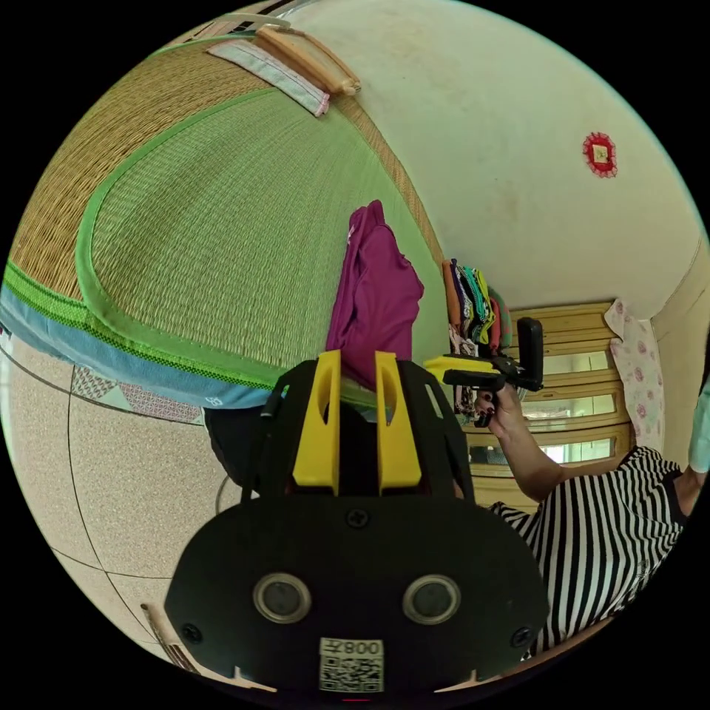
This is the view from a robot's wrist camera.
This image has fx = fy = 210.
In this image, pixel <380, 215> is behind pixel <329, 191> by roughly 0.089 m.
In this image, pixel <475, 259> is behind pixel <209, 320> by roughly 1.421 m.
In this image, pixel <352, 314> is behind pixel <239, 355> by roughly 0.140 m.
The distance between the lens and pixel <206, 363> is 0.183 m.
